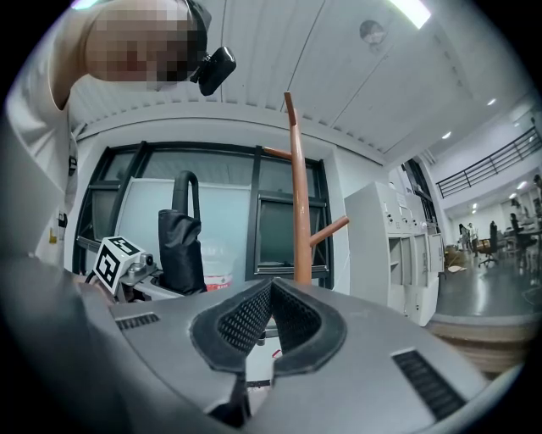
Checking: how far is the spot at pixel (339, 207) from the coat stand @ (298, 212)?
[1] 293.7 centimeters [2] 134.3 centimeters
2
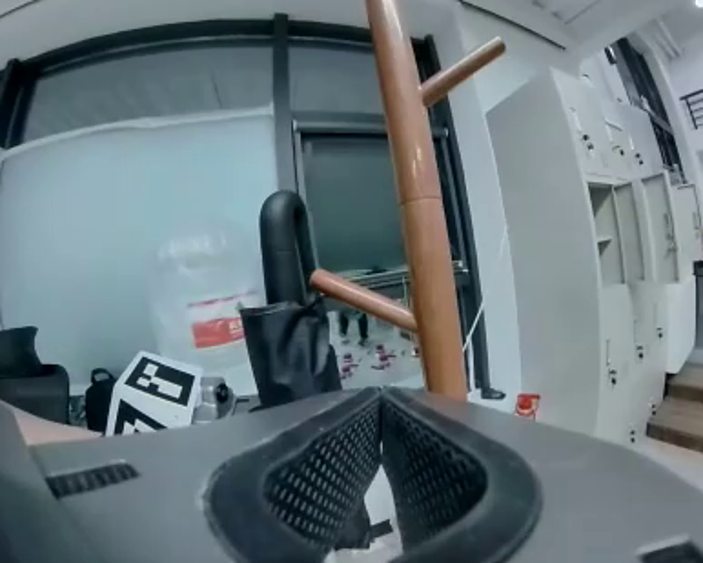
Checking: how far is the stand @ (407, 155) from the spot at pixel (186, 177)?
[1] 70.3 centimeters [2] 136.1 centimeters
2
